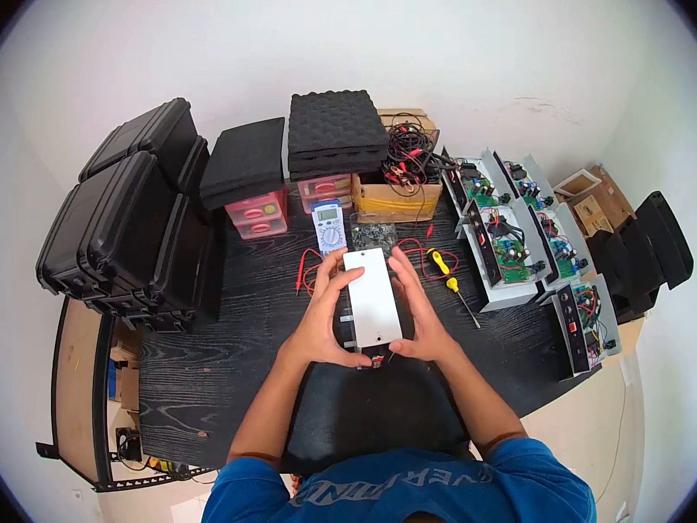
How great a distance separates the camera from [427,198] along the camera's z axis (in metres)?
0.605

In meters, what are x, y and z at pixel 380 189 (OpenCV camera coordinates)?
(0.072, -0.162, 0.583)

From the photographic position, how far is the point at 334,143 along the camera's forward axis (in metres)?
0.471

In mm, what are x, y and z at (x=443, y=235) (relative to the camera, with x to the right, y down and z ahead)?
(246, -68, 661)

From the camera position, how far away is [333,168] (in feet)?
1.808

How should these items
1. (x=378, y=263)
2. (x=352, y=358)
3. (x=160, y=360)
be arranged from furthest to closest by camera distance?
(x=160, y=360)
(x=378, y=263)
(x=352, y=358)

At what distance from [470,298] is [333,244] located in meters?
0.339

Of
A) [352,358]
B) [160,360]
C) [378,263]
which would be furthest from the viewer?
[160,360]

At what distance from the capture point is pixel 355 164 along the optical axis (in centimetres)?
55.0

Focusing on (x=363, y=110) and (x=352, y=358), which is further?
(x=363, y=110)

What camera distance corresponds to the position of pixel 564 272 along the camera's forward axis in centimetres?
51.1

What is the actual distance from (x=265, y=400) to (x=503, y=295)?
495 millimetres

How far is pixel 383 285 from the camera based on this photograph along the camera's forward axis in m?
0.369

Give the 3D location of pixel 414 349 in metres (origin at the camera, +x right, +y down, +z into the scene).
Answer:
(0.085, 0.114, 0.325)

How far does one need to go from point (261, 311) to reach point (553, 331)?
0.717 metres

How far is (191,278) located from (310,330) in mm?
278

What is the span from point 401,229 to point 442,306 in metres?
0.229

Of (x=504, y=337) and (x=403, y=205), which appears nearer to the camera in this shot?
(x=504, y=337)

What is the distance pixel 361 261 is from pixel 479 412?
0.324 metres

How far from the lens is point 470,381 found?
1.177 feet

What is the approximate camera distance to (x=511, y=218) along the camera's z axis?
0.584 metres

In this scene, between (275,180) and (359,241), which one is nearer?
(275,180)

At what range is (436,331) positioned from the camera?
0.369m
